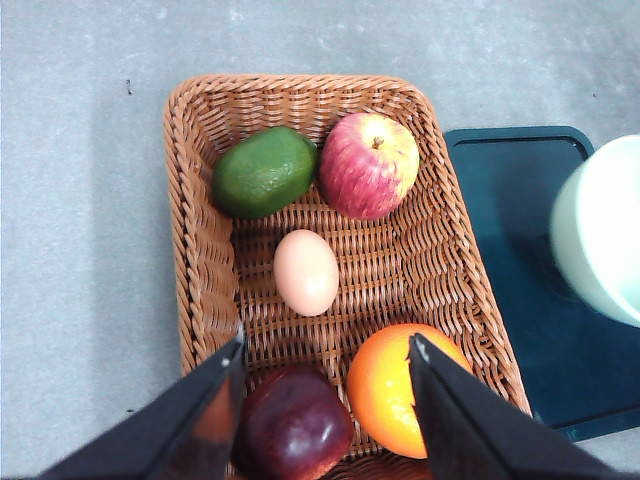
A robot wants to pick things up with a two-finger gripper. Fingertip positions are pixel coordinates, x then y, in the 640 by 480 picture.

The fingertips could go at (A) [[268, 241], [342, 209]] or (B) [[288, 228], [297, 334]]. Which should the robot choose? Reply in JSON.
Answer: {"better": "B", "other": "slips"}

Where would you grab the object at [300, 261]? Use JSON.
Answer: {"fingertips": [[256, 277], [345, 280]]}

